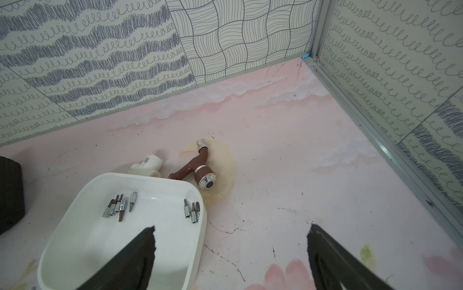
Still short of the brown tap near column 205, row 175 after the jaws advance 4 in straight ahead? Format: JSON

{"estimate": true}

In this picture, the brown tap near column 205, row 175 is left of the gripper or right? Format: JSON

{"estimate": "left"}

